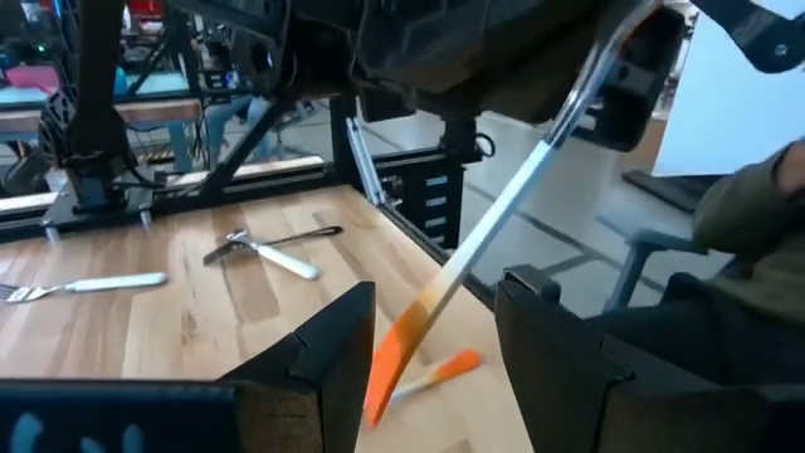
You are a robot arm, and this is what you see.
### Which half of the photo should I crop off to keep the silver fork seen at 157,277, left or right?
right

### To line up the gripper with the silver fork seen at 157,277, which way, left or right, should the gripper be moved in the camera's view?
left

